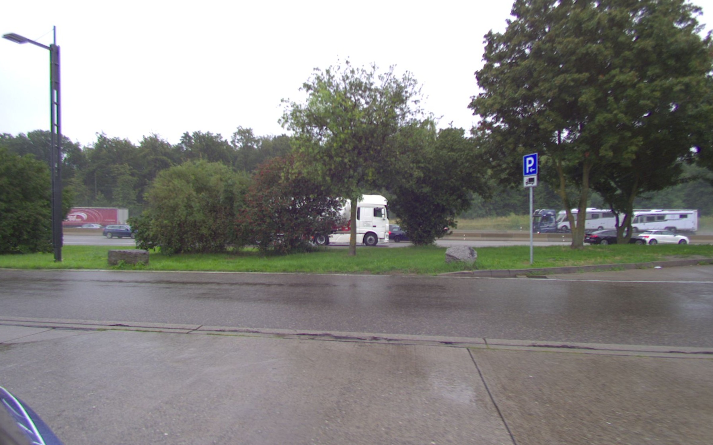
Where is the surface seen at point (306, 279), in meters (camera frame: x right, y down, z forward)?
(-1.29, 1.45, 10.29)

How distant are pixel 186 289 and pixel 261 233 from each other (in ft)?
13.8

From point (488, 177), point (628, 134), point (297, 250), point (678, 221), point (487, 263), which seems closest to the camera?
point (487, 263)

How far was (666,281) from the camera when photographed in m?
9.54

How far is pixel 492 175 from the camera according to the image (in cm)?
1656

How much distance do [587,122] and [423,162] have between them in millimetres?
6242

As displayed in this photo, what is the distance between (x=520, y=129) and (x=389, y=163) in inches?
213

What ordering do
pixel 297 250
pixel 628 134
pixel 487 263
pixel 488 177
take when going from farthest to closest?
pixel 488 177
pixel 297 250
pixel 628 134
pixel 487 263

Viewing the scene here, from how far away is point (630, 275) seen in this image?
34.4 ft

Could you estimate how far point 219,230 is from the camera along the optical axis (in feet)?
55.4

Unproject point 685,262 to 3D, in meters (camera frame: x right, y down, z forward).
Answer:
(9.69, 1.14, 12.07)

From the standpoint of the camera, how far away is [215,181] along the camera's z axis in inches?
626

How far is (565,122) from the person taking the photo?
45.9 ft

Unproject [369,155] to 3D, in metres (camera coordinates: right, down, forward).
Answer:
(0.43, -2.28, 13.96)

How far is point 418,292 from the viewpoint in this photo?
17664 millimetres

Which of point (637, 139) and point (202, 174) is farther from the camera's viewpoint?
point (202, 174)

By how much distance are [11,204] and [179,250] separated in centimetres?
921

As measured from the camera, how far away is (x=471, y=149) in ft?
55.3

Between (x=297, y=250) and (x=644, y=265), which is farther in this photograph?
(x=297, y=250)

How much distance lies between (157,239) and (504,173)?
51.1ft

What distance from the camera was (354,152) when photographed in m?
14.0

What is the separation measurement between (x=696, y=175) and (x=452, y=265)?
12922mm

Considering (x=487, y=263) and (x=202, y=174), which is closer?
(x=487, y=263)
